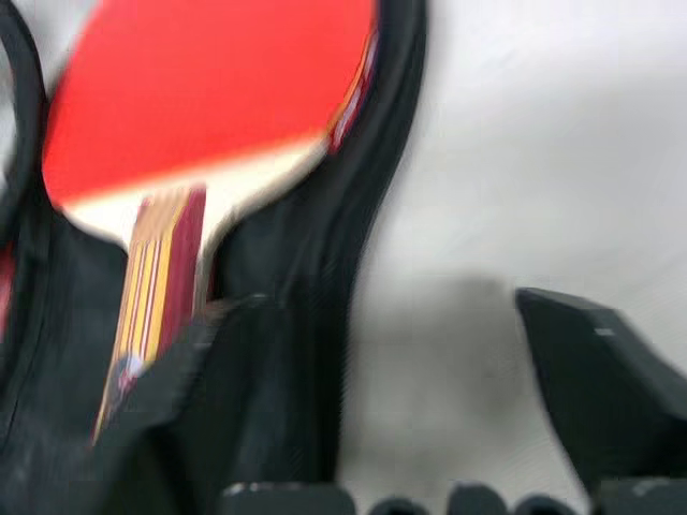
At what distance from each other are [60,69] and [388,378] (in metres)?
0.21

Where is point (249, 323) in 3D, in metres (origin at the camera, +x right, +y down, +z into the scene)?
(-0.019, 0.014, 0.092)

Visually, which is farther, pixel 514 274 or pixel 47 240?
pixel 47 240

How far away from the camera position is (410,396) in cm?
11.9

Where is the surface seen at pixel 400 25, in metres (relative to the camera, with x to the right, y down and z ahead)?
(0.022, -0.081, 0.147)

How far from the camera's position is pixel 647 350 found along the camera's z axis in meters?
0.07

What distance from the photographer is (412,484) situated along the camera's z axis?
0.11 meters

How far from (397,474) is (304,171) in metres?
0.09

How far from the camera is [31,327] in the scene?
0.544 ft

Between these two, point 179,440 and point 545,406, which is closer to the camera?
point 179,440

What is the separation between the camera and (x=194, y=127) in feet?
0.52

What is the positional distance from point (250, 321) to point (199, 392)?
0.094 feet

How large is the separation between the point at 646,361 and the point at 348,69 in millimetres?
119

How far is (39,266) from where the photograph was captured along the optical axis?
0.19m

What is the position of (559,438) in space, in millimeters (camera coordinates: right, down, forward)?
(47, 38, 89)

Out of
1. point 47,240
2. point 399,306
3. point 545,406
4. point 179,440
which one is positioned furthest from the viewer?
point 47,240

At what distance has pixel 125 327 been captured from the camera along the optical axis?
0.406 feet

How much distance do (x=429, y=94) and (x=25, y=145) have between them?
175mm

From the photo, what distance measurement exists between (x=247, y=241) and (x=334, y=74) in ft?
0.21

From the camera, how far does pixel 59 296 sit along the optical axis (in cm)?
16.9

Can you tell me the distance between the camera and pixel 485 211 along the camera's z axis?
0.417 ft

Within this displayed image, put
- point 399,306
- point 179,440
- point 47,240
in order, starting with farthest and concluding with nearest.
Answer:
point 47,240
point 399,306
point 179,440

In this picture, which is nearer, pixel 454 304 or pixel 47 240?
pixel 454 304
